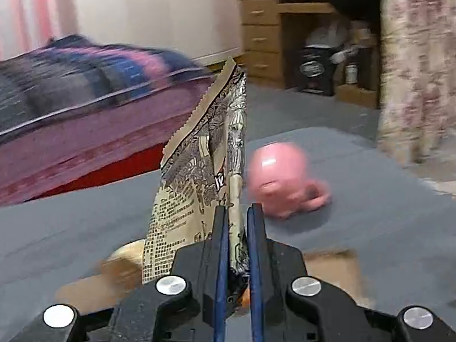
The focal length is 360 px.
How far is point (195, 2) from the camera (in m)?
2.966
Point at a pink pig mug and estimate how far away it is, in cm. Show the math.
Position in the image: (281, 184)
Edge pixels: (274, 143), (295, 212)
Size in the image = √((295 − 274)² + (212 − 143)²) = 72 px
Actual size ≈ 9.0 cm
Distance = focal length × actual size / size in the image = 360 × 9.0 / 72 = 45.0 cm
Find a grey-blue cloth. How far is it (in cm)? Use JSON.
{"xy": [420, 245], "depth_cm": 35.2}
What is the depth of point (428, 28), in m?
1.179
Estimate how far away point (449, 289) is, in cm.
28.5
